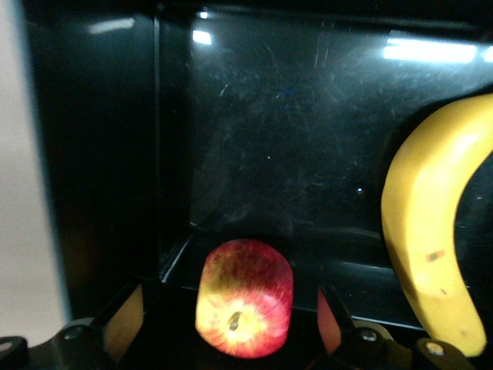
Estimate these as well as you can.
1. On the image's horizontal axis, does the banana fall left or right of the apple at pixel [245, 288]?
Right.
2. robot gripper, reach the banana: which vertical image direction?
Up.
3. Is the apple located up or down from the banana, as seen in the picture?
Down.
